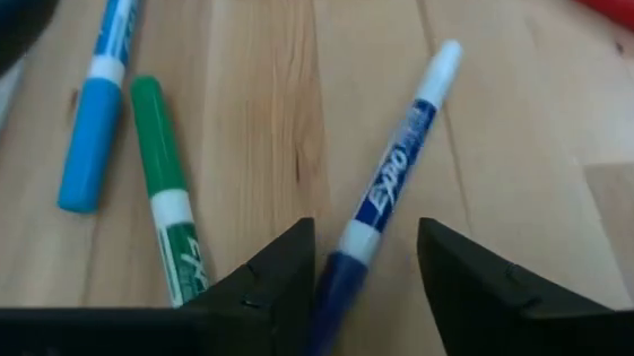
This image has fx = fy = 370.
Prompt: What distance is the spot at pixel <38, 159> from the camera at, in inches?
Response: I'd estimate 5.3 inches.

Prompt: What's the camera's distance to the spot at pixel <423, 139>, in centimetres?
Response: 12.5 centimetres from the camera.

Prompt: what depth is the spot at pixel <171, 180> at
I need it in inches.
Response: I'd estimate 4.7 inches.

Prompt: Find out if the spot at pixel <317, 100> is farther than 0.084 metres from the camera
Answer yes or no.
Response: yes

